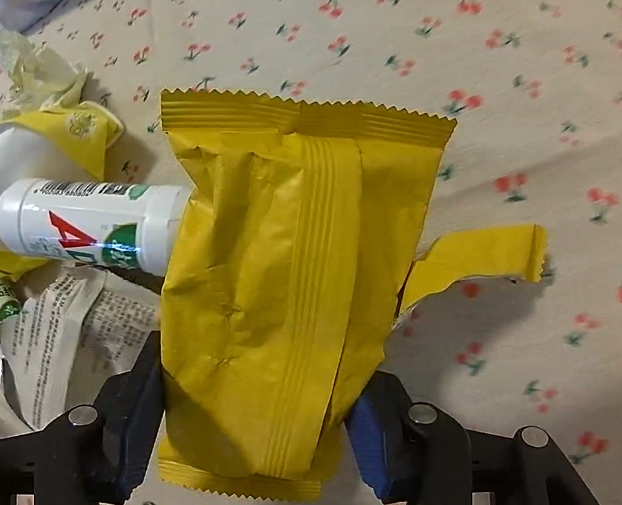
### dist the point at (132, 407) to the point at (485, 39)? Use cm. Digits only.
20.6

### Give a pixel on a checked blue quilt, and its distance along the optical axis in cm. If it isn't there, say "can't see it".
can't see it

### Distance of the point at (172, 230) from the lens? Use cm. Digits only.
13.8

